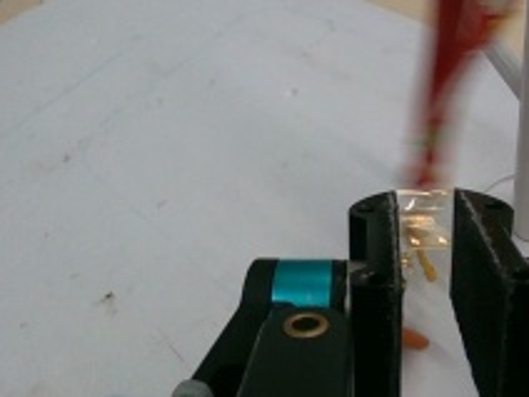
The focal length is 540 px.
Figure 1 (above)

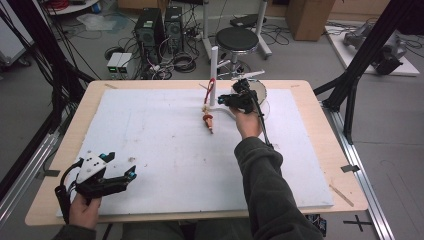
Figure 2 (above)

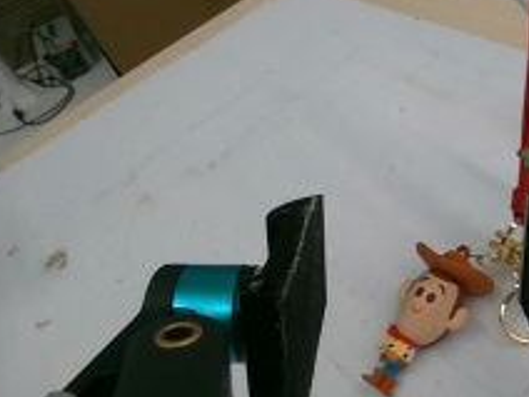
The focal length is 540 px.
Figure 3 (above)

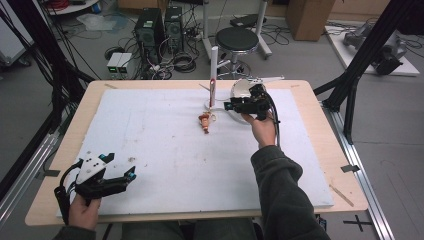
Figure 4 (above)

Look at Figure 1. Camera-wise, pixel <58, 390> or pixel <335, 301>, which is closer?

pixel <335, 301>

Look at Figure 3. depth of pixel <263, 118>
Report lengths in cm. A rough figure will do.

approx. 43 cm

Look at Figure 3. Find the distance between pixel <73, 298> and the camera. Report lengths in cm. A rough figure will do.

approx. 37 cm

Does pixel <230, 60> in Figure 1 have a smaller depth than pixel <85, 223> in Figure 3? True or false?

true

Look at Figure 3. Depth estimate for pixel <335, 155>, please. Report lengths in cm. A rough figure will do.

approx. 36 cm

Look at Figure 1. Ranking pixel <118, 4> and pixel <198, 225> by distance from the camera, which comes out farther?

pixel <118, 4>

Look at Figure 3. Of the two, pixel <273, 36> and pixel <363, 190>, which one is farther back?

pixel <273, 36>

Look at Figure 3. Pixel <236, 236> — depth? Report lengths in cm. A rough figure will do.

approx. 35 cm

